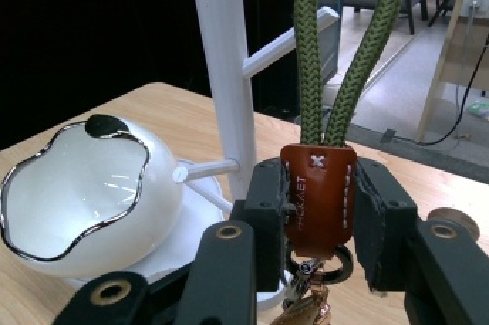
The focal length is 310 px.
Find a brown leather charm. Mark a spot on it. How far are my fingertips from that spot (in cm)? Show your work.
Where the fingertips would meet: pixel (316, 185), depth ~ 11.2 cm
Brown leather charm: pixel (320, 165), depth ~ 8.1 cm
Ahead = object depth - fingertip depth = 8.1 - 11.2 = -3.1 cm
Right of the fingertips ~ -0.1 cm
Down from the fingertips ~ -0.7 cm
Straight-line distance = sqrt(ahead**2 + right**2 + down**2) = sqrt((-3.1)**2 + (-0.1)**2 + (-0.7)**2) = 3.2 cm
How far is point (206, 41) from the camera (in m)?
0.137
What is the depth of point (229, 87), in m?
0.147
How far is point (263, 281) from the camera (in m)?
0.076
